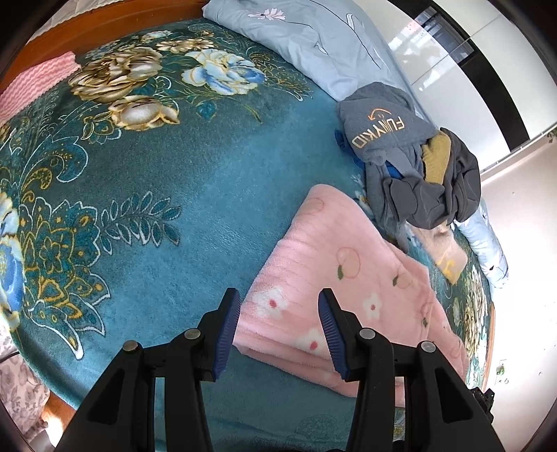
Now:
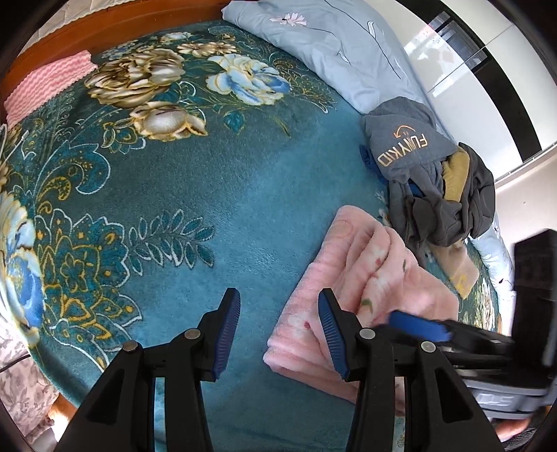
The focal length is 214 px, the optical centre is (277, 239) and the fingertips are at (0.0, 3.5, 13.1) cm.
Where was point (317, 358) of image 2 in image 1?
[285, 338]
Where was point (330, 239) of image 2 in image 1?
[300, 216]
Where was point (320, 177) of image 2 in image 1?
[290, 159]
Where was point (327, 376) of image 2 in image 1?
[300, 360]
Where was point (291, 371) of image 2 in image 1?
[259, 353]
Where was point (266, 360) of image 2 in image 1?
[233, 341]
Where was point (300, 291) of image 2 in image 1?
[267, 268]
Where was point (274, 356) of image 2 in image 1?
[239, 337]
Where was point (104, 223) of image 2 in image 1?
[80, 207]
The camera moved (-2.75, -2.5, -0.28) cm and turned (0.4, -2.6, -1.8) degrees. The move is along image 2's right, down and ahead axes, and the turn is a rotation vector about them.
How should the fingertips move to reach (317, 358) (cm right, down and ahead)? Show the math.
Same point in image 1: (285, 338)
Lens distortion: too large to triangulate
Depth by eye ≈ 18.4 cm
Right of the camera ≈ 3.9 cm
Down from the camera ≈ 11.7 cm
Offset = (right, down, depth) - fingertips = (3.9, 11.7, 18.4) - (0.0, 3.5, 13.1) = (3.9, 8.2, 5.3) cm
Between the fingers? no
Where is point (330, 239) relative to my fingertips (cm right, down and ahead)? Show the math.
Same point in image 1: (300, 216)
Lens distortion: too large to triangulate
Depth by eye ≈ 25.4 cm
Right of the camera = (x - centre x) × depth / focal length = (330 - 277) × 25.4 / 214 = 6.3 cm
Down from the camera = (y - centre y) × depth / focal length = (239 - 239) × 25.4 / 214 = 0.0 cm
Offset = (right, down, depth) - fingertips = (6.3, 0.0, 25.4) - (0.0, 3.5, 13.1) = (6.3, -3.5, 12.3) cm
Between the fingers? no
